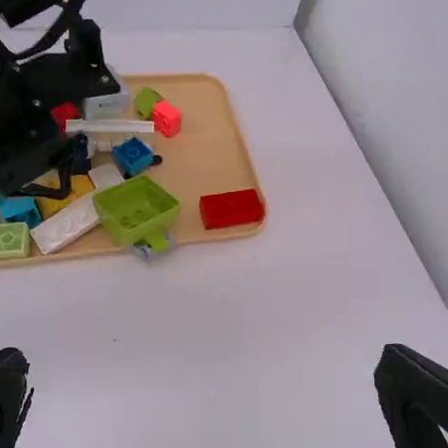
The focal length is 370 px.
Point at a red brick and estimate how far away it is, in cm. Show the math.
Location: (232, 209)
Opposite edges: (200, 213), (263, 204)
Span in the image = √((263 − 200)² + (213 − 204)²) = 64 px
Actual span ≈ 7.0 cm
Distance from the camera = focal length × actual span / span in the image = 370 × 7.0 / 64 = 40.5 cm
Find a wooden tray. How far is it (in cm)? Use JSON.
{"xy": [230, 131], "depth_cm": 48.8}
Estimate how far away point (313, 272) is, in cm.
39.9
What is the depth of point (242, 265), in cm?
39.4
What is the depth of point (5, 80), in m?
0.247
